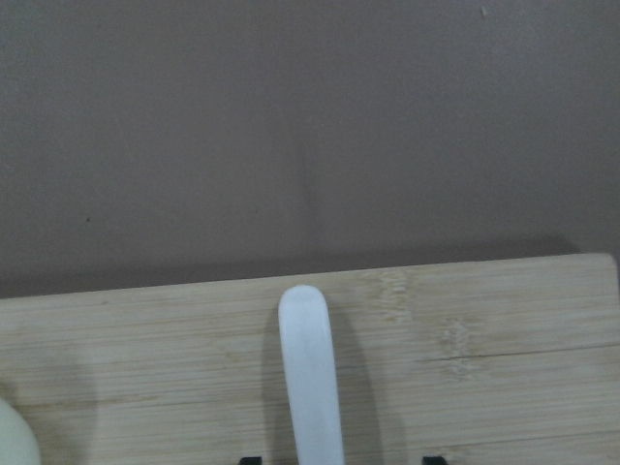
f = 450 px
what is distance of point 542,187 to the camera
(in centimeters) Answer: 18.4 cm
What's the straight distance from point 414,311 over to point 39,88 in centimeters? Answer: 17.6 cm
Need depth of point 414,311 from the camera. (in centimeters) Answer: 16.7 cm
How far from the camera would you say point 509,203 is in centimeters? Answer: 18.3 cm
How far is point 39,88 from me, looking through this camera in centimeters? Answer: 18.6 cm
